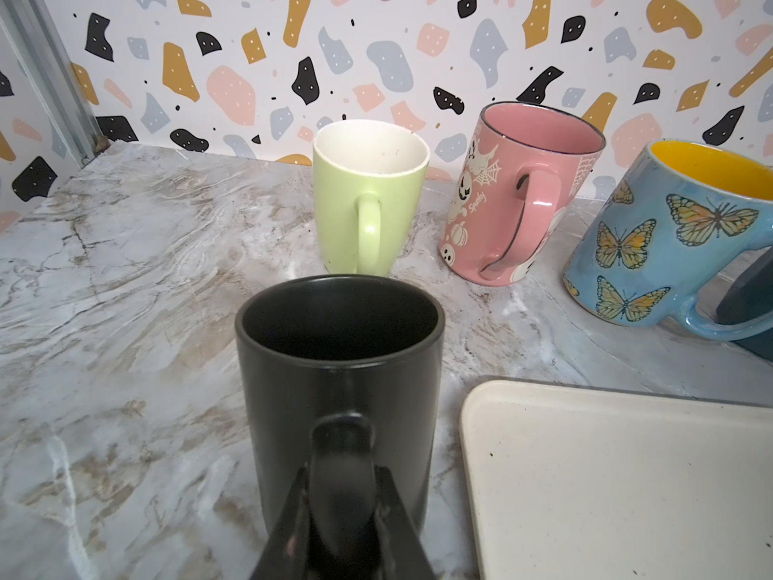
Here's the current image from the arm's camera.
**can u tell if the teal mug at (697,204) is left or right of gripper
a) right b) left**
a

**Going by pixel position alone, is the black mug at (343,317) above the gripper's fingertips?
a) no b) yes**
b

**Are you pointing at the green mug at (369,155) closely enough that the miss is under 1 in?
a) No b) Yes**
a

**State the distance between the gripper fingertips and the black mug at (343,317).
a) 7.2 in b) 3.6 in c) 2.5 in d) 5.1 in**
c

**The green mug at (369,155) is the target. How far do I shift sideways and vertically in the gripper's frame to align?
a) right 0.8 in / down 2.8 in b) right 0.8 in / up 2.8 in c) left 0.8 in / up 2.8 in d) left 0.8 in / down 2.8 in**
b

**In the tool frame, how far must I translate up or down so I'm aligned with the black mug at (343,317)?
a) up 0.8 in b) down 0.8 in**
a

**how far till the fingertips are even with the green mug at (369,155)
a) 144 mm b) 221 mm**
b

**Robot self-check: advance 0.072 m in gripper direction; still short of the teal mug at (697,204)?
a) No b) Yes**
b

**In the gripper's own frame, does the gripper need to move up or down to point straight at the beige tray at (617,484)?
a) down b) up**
a

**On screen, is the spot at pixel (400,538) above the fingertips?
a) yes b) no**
b

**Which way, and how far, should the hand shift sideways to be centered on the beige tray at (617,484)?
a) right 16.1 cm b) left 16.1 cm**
a

